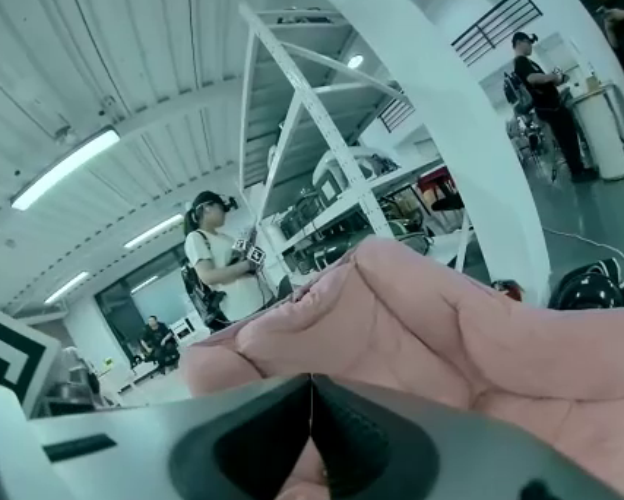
(1) I'd like the distance from the camera to point x=475, y=218. Report lengths in mm. Digits only.
Solution: 821
(2) the depth at point x=282, y=233 (mm)? Digits only.
Solution: 2249
(3) How far apart, point to point, are point x=348, y=357 and point x=146, y=211 (mm)? Digits only.
Solution: 4315
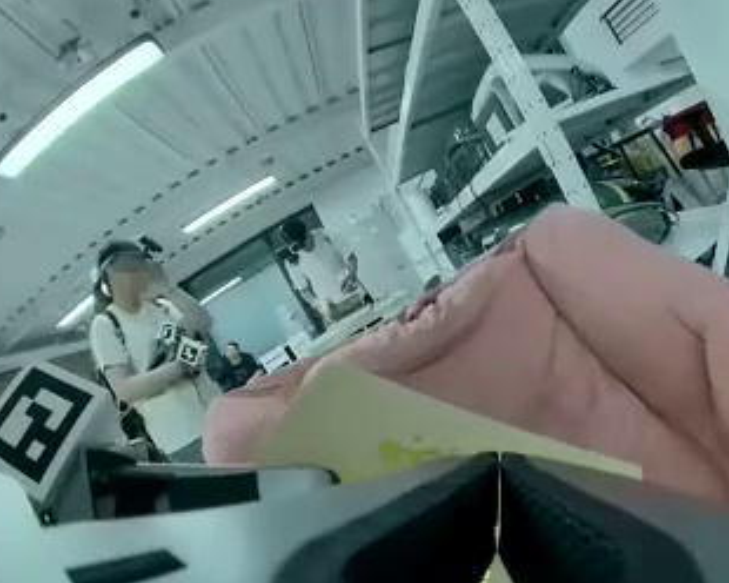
(4) I'd like the distance from the camera to point x=208, y=144. Report lengths in mm. Digits only.
Solution: 3580
(5) the depth at point x=584, y=384 (mm)? Digits only.
Solution: 401
(6) How far apart, point to point, are point x=617, y=245 and point x=584, y=384 (mm)? Digits only.
Solution: 205
